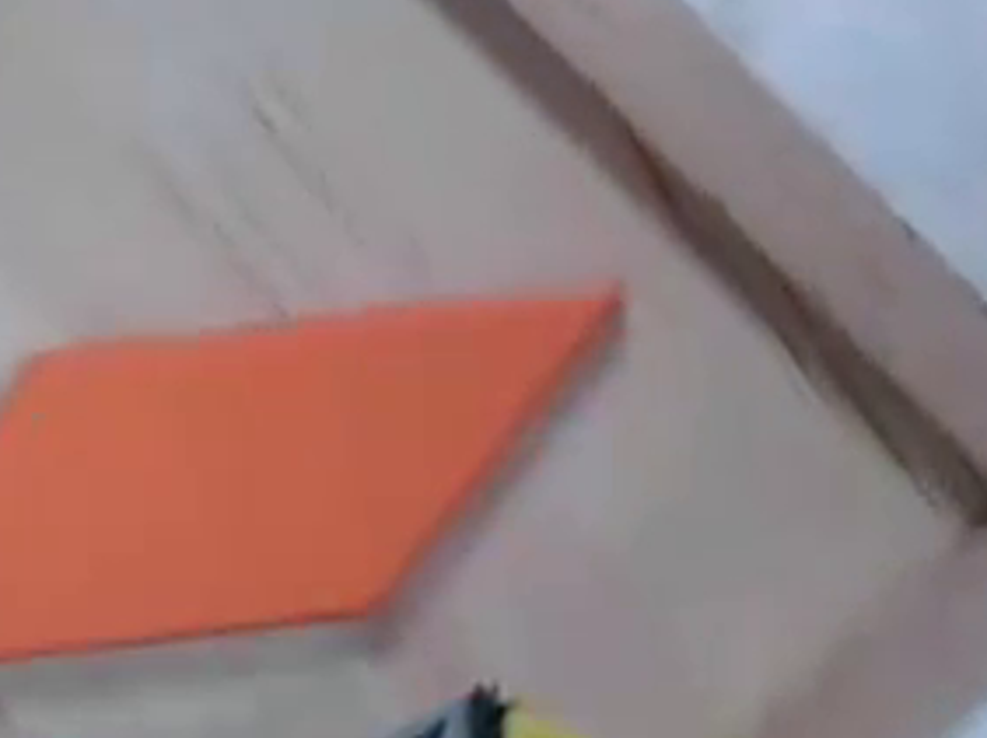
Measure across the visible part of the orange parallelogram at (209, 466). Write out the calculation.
Actual span ≈ 2.5 cm
Edges: (193, 338), (230, 629)
Apparent span = √((230 − 193)² + (629 − 338)²) = 293 px
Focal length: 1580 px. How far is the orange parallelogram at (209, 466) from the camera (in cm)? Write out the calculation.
Depth = focal length × actual span / apparent span = 1580 × 2.5 / 293 = 13.5 cm
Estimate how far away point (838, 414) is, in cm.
14.1
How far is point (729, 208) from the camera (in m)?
0.134
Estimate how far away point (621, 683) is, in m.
0.145
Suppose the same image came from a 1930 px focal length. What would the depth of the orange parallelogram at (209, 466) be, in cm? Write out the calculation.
Depth = focal length × actual span / apparent span = 1930 × 2.5 / 293 = 16.5 cm
